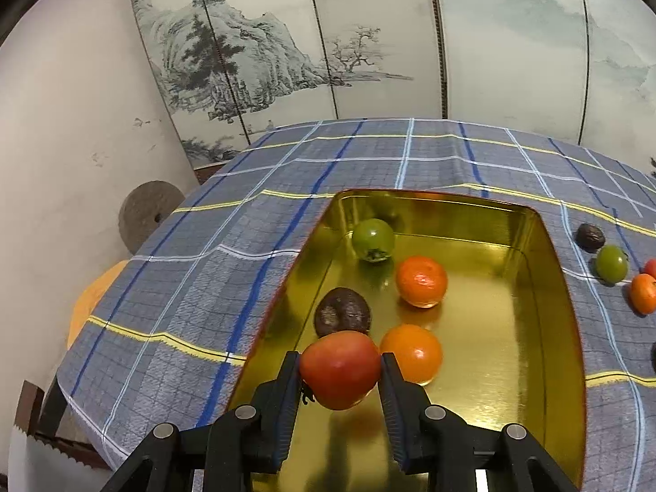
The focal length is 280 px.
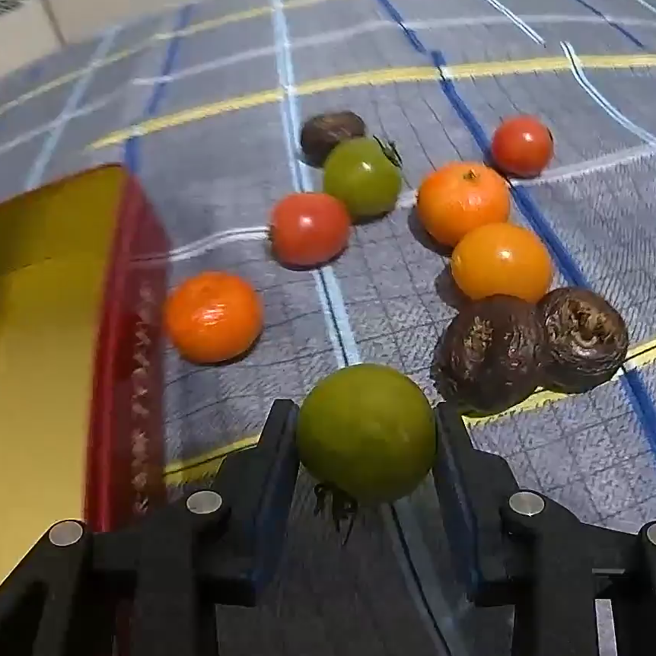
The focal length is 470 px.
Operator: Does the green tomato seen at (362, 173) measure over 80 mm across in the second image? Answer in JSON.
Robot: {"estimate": false}
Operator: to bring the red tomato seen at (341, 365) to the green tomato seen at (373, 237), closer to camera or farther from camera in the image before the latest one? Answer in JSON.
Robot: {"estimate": "farther"}
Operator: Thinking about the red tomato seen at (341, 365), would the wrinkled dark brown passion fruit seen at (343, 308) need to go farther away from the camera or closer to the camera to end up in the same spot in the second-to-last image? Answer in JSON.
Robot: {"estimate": "closer"}
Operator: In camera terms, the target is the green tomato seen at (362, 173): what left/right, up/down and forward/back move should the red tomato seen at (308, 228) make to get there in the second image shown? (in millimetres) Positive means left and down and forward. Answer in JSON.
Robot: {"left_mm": -23, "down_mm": -26, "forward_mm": 10}
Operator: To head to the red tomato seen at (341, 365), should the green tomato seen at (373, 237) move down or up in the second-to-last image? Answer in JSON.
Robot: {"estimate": "down"}
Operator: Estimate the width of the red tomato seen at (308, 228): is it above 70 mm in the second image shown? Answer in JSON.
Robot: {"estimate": false}
